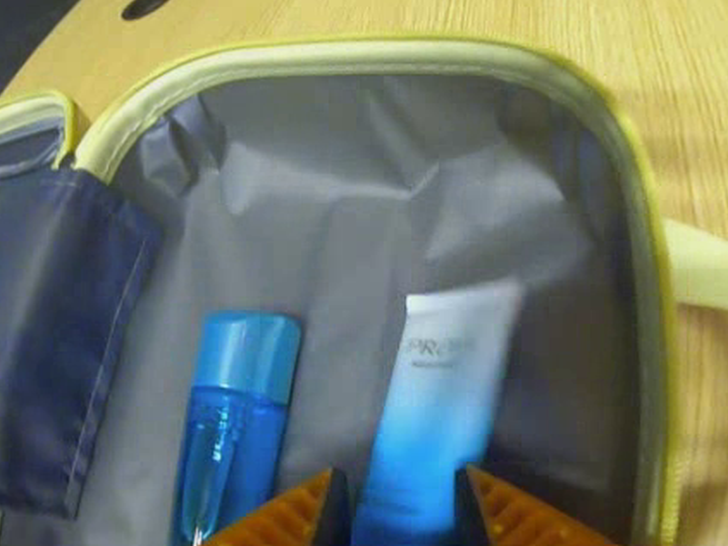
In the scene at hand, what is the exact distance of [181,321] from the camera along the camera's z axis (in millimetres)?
223

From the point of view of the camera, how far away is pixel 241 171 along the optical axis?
25.1 cm

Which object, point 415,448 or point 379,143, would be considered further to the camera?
point 379,143

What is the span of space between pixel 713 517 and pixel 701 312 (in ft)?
0.280

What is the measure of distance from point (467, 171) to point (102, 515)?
0.704 ft

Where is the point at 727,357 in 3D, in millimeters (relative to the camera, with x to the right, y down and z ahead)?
(128, 36, 165)

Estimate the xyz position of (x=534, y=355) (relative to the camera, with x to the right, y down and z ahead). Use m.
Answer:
(0.056, 0.032, 0.177)

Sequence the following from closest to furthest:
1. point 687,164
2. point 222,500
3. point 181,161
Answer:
point 222,500
point 687,164
point 181,161

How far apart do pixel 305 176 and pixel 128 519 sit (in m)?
0.182

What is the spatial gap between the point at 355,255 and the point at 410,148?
0.054 m

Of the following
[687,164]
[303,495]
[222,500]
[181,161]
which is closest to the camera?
[303,495]

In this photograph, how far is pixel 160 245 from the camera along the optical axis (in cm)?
23.5

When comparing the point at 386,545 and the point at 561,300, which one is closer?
the point at 386,545

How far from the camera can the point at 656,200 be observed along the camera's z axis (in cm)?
13.2

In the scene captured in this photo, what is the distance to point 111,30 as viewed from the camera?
1.282 feet

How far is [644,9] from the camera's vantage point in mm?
241

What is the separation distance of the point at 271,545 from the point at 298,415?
8.9 cm

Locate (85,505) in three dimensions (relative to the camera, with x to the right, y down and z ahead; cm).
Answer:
(-11.0, 10.5, 18.1)

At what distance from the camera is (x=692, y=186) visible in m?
0.196

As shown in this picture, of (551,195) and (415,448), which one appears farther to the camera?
(551,195)

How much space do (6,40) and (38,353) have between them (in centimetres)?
61.4

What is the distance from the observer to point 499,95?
0.598 feet

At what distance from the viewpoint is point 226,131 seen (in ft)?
0.783
